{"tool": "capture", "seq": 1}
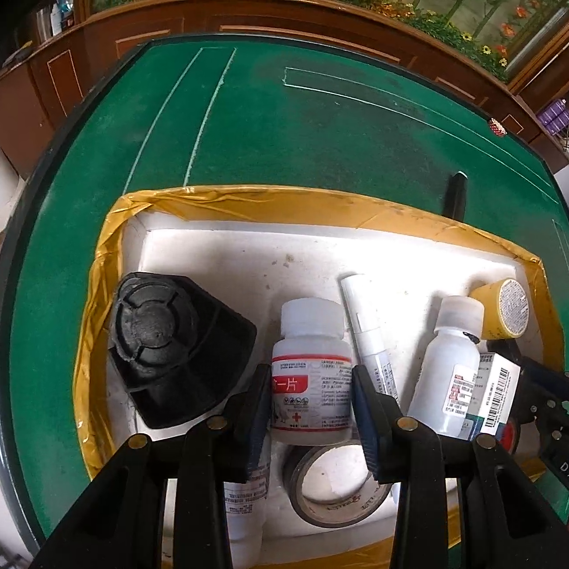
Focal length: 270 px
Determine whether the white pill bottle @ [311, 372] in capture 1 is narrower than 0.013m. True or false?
False.
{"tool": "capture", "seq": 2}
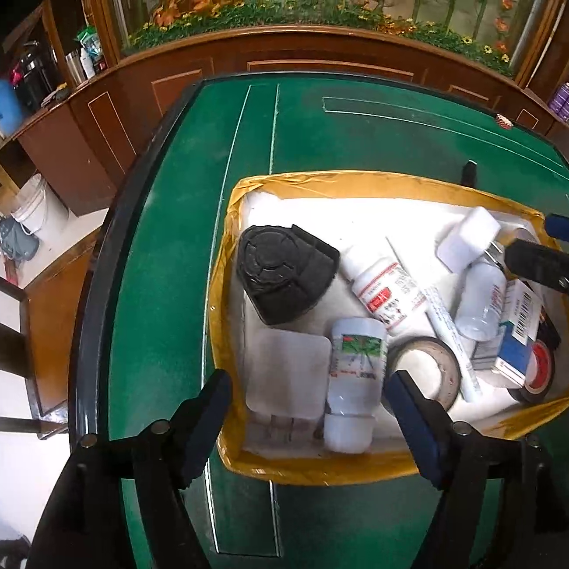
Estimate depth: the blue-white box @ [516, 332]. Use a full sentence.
The camera is separated from the blue-white box @ [516, 332] by 0.150m.
